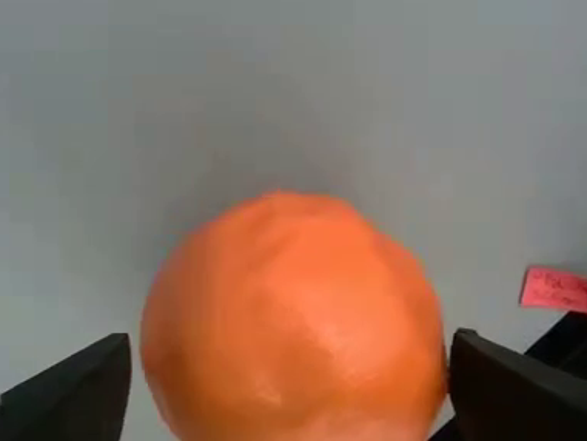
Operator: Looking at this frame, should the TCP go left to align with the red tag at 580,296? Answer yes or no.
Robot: no
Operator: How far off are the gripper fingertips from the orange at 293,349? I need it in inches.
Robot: 1.1
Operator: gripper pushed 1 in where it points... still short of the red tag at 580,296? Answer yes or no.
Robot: yes
